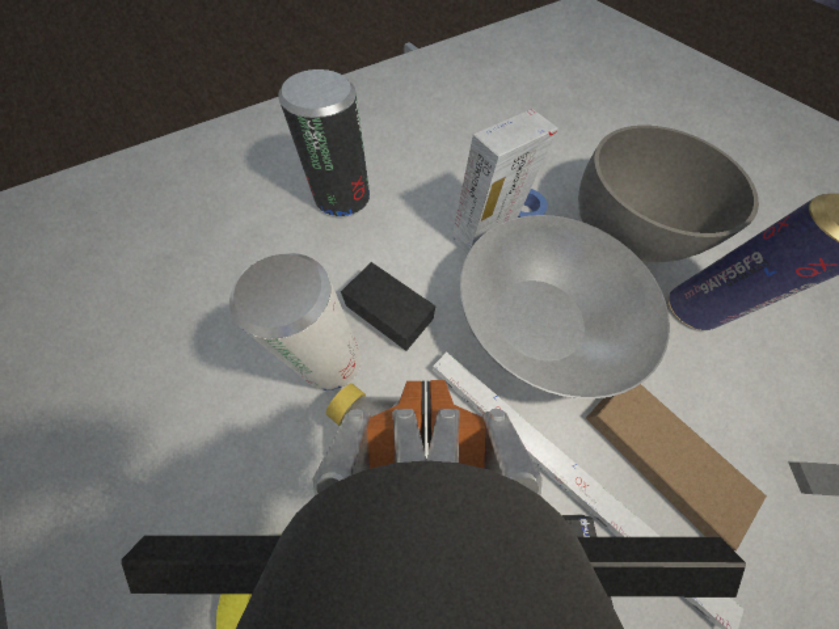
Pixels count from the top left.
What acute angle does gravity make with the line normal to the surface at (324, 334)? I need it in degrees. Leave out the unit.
90
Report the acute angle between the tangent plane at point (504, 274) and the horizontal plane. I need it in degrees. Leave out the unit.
38
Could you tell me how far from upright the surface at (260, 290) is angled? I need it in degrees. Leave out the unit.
90
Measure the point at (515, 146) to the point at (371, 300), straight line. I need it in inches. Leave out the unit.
6.8
